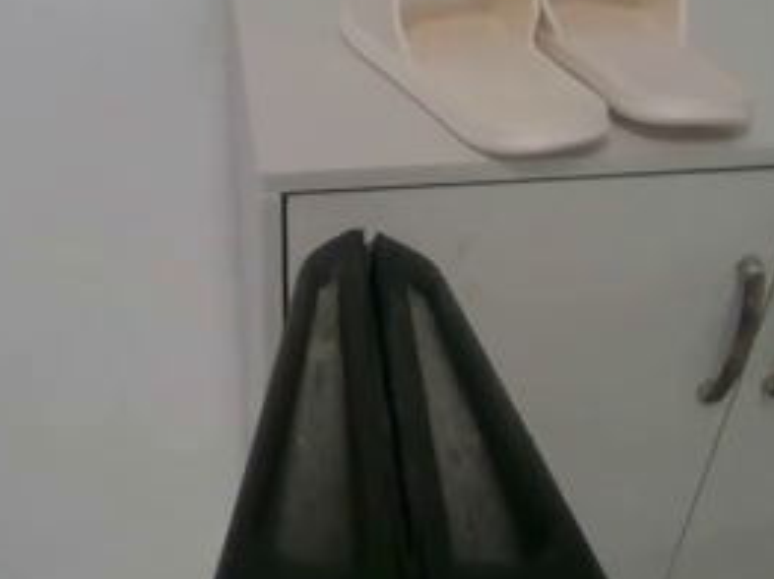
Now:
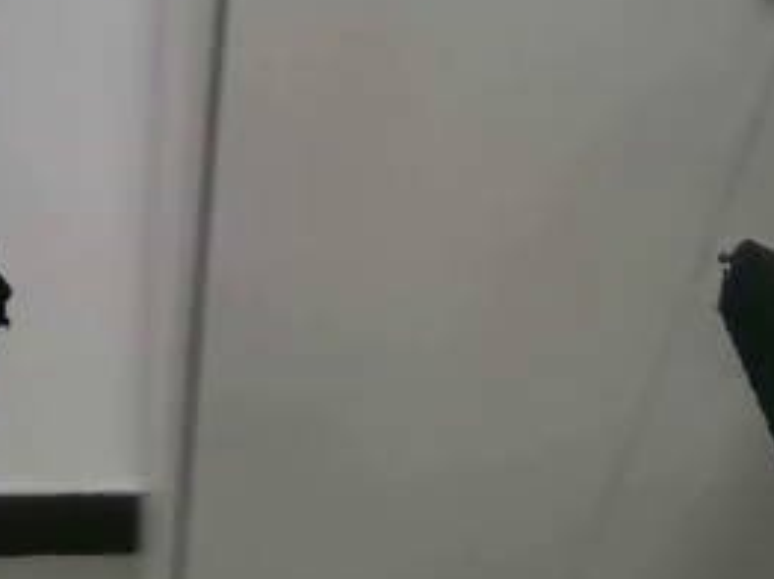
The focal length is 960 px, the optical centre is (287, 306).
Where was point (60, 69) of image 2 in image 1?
[165, 332]
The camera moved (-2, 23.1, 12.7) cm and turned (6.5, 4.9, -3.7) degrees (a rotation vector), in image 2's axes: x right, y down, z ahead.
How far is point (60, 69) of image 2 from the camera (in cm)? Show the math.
Match in image 1: (165, 332)
Lens distortion: small
Without the rotation = (165, 332) rotated by (-6.5, -4.9, 3.7) degrees = (74, 432)
Shift in y = 432 - 69 = 363 px
Pixels from centre = 432 - 306 = 126 px
Depth = (focal length * move down - pixels from centre * move ahead) / shift = (960 * 23.1 - 126 * 12.7) / 363 = (22176 - 1600.2) / 363 = 20575.8 / 363 = 56.7 cm
